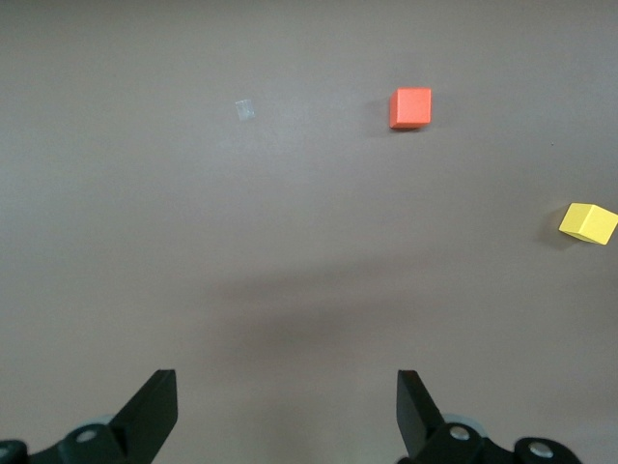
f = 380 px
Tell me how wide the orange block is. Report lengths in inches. 2.3 inches
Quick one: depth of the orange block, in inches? 21.1 inches
